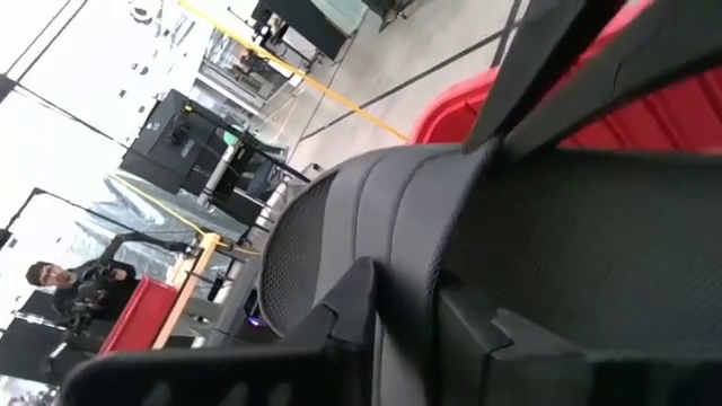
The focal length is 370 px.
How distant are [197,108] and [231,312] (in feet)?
4.254

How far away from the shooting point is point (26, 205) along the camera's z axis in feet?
7.603

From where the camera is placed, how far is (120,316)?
235.7 cm

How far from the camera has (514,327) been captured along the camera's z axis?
0.210 ft

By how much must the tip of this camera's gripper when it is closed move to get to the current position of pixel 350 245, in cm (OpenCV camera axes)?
(-1.5, -0.5, 1.9)

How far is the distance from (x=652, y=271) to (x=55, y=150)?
133.25 inches

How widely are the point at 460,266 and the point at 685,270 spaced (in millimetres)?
66

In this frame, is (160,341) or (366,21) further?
(366,21)

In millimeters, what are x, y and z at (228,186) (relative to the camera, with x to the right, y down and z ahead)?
(-910, -133, 2453)

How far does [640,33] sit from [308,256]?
0.452ft

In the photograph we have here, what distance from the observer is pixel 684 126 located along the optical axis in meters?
0.267

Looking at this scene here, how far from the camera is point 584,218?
11.2cm

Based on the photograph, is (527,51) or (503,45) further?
(503,45)

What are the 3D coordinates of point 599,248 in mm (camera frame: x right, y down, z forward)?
(73, 13, 111)

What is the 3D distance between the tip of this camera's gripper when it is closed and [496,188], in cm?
4.0

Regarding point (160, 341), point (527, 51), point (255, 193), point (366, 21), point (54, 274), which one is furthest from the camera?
point (366, 21)

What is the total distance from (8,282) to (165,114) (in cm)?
160.8

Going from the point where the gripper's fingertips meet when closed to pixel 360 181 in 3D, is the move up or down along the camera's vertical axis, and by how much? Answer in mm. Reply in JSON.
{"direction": "up", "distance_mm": 28}

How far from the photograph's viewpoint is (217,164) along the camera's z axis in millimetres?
2376

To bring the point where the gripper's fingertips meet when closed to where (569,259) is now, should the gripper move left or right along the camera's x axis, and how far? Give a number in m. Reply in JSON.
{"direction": "right", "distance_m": 0.053}

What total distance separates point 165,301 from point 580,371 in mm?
2523

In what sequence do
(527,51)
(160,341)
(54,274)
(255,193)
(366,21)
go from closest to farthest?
(527,51) → (160,341) → (54,274) → (255,193) → (366,21)

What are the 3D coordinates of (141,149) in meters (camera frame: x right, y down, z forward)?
(-1.345, -0.345, 2.194)

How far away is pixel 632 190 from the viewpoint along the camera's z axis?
4.30 inches

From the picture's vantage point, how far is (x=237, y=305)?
7.614 ft

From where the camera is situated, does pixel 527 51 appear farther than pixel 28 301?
No

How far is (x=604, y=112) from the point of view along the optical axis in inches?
3.61
